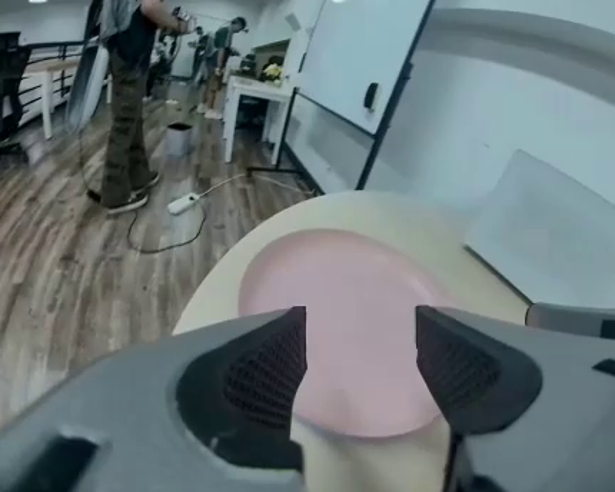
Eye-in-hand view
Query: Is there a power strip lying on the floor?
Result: Yes, there is.
Query: How far from the camera would you say the pink plate @ (351, 321) is?
Result: 25.7 cm.
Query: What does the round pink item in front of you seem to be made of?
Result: Plastic, by the look of it.
Query: Need depth of the spot @ (372, 55) from the camera.
Result: 68.8 cm.
Query: Depth to the spot at pixel (183, 275), please.
Result: 109.9 cm.
Query: Judging from the image, how far is the spot @ (372, 55) from the pink plate @ (351, 321)?
Result: 104.1 cm.
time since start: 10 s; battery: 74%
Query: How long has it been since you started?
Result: 10 seconds.
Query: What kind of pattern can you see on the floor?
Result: The floor has a wood-grain plank pattern in brown and grey tones.
